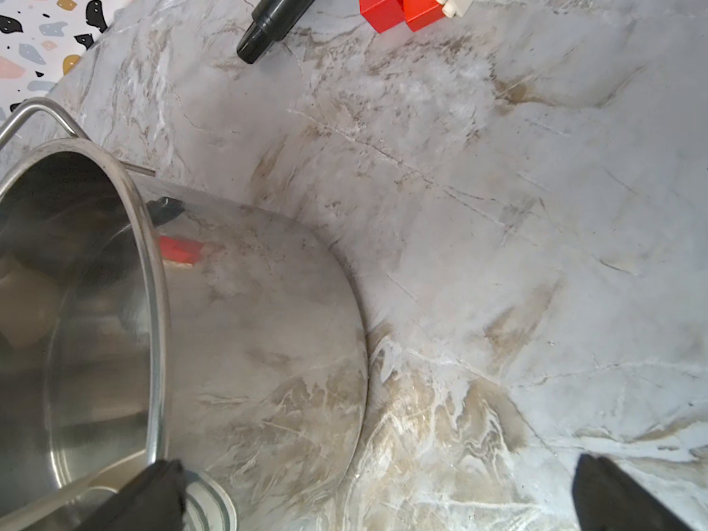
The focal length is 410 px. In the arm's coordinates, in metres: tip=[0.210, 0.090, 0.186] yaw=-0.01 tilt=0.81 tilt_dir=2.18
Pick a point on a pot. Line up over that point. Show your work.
Pot: at (152, 324)
Where the gripper would land: (540, 382)
Gap right in the picture ≈ -0.109 m
Gap up in the picture ≈ 0.031 m
Picture right, in the arm's axes = (cos(yaw), sin(yaw)) = (cos(-0.01), sin(-0.01)) = (1.000, -0.010)
Picture up, in the arm's axes = (-sin(yaw), cos(yaw)) = (0.010, 1.000)
Move = gap right × picture right + gap up × picture up = -0.109 × (1.000, -0.010) + 0.031 × (0.010, 1.000) = (-0.109, 0.032) m
Target = tip + move = (0.210, 0.090) + (-0.109, 0.032) = (0.101, 0.122) m
Distance to move = √((-0.109)² + 0.032²) = 0.114 m
Lined up before moving (within 0.02 m)? 0.114 ≥ 0.02, so no
